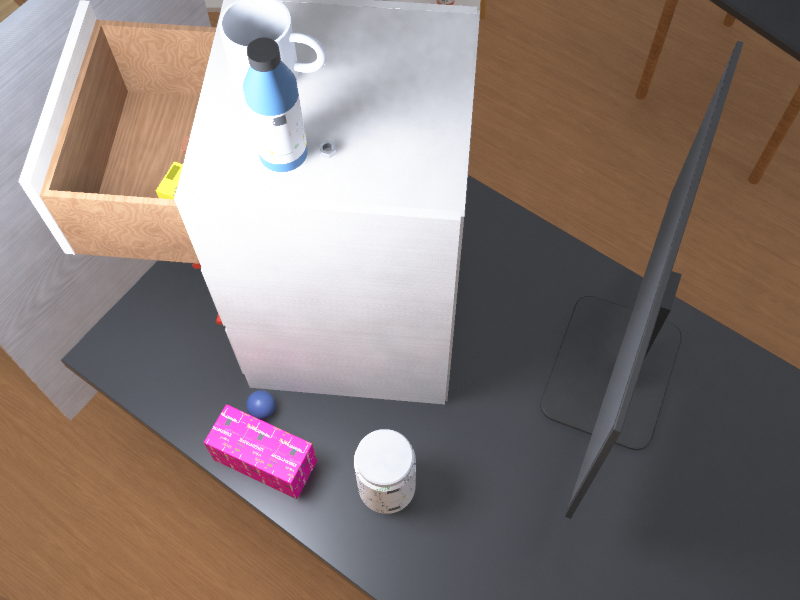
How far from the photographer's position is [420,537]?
52.58 inches

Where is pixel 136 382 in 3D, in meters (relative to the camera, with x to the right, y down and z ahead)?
(-0.402, 0.126, 1.449)

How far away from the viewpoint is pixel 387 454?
124.8cm

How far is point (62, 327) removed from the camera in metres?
1.942

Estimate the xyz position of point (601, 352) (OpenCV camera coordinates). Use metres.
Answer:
(0.308, 0.080, 1.452)

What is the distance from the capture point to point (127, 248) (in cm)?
112.6

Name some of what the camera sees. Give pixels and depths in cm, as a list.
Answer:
- jar (385, 471): 123.7 cm
- monitor (607, 326): 147.2 cm

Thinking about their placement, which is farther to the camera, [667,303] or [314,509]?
[314,509]

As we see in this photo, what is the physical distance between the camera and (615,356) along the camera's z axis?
144.9cm

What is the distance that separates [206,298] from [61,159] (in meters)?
0.477

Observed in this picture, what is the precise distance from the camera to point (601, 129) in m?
2.535

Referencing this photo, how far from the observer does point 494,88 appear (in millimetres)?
2603

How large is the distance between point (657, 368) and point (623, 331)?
0.077m

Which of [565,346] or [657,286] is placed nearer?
[657,286]

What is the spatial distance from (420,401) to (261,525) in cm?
78.8

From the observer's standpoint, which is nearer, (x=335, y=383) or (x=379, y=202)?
(x=379, y=202)

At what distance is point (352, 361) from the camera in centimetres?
131.6

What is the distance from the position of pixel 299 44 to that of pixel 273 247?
23.5cm
